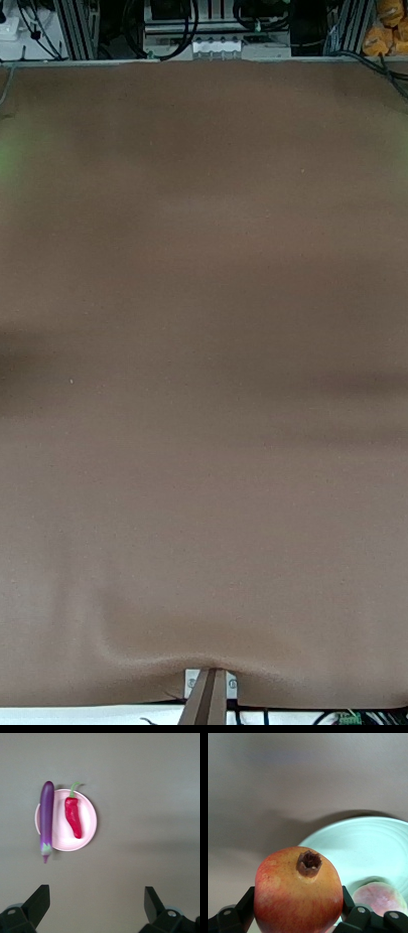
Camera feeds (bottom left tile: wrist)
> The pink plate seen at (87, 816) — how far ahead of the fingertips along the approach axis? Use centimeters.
Roughly 36.8 centimeters ahead of the tips.
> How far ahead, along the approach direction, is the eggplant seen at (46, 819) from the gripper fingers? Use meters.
Looks like 0.322 meters.
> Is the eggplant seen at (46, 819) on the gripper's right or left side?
Left, as far as I can tell.
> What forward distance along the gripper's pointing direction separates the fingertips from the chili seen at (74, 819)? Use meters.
Close to 0.344 meters.
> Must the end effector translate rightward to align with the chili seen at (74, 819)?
No.
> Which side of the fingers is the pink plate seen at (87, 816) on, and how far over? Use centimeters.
Around 5.5 centimeters to the left.
